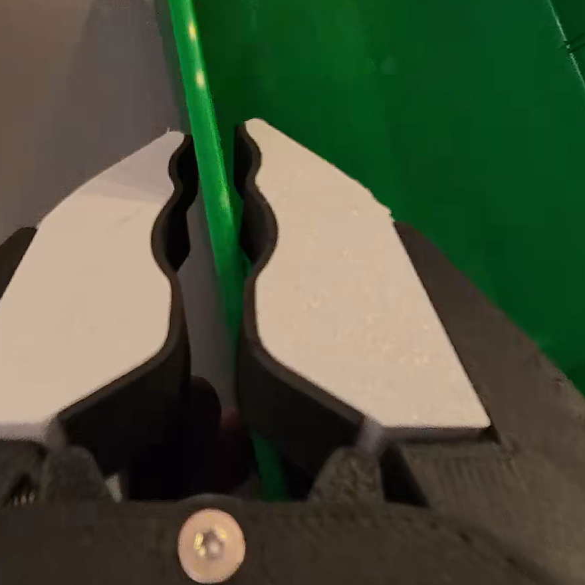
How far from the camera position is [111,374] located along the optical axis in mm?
69

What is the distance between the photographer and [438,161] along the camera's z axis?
218 millimetres

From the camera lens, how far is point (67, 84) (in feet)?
0.642

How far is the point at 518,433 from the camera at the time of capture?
0.235 feet

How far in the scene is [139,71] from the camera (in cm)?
21.1

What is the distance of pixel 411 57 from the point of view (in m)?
0.217

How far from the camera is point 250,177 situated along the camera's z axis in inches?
4.07
